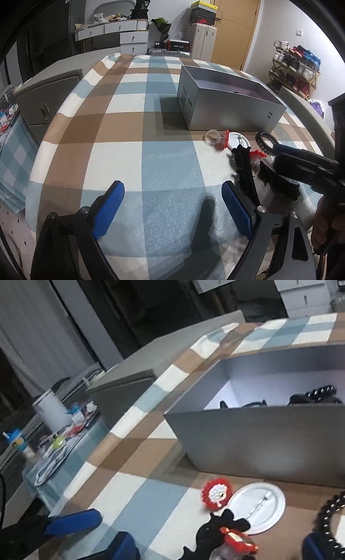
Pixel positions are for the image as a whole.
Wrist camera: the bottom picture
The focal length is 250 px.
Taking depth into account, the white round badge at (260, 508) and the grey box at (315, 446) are 5.6 centimeters apart.
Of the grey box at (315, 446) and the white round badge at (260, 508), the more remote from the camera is the white round badge.
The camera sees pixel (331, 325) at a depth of 38.4 centimeters.
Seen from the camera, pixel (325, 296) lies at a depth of 125.0 centimeters.
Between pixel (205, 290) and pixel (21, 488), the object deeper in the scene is pixel (205, 290).
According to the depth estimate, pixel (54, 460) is 84.0 centimeters from the camera.
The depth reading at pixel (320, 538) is 8.3 centimeters.
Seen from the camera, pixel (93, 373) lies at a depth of 176.4 centimeters.
